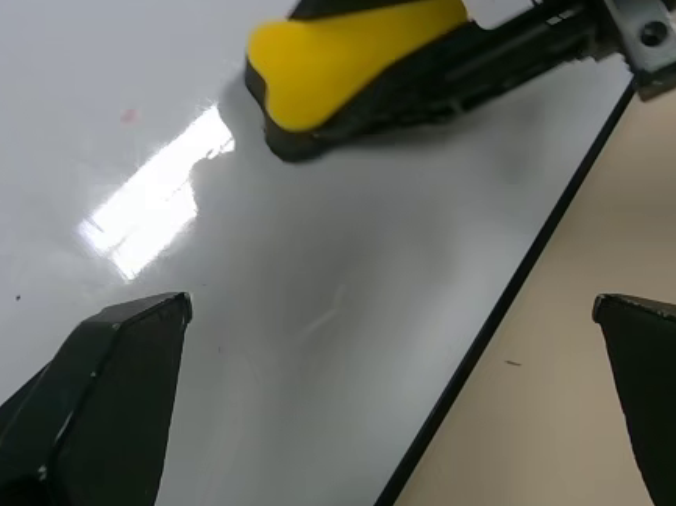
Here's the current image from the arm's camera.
Is pixel (13, 313) more in the foreground than pixel (220, 286)? (yes/no) -> yes
Tell me how far into the scene pixel (348, 260) sits, measured from the camera. -> That's 17.5 centimetres.
What's the depth of pixel (277, 150) in this frame? -> Depth: 17.2 centimetres.
Under 8 centimetres from the camera, pixel (269, 397)? (yes/no) -> no
Length of the straight line joining pixel (277, 306) and pixel (277, 150)? -> Somewhere around 4.3 centimetres.
Along the viewing direction, how far away is pixel (277, 306)? -> 16.4 centimetres.
